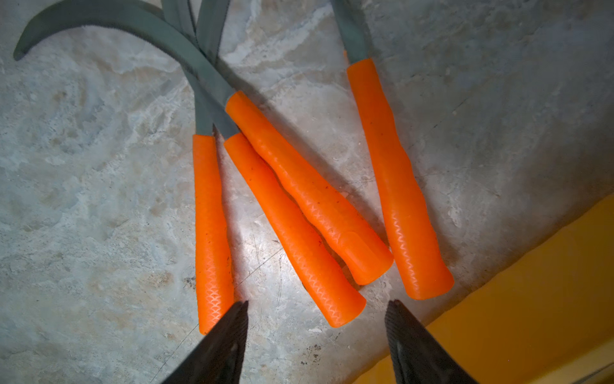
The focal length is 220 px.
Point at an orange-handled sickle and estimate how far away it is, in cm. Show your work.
Pixel: (340, 301)
Edge pixels: (225, 142), (352, 319)
Span in pixels = √((352 − 225)² + (319 − 142)²) = 218 px
Real span ≈ 14.5 cm
Distance = focal length × real span / span in pixels = 220 × 14.5 / 218 = 14.6 cm
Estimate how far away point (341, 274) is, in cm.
15.9
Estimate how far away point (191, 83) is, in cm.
13.8
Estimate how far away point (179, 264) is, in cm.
18.3
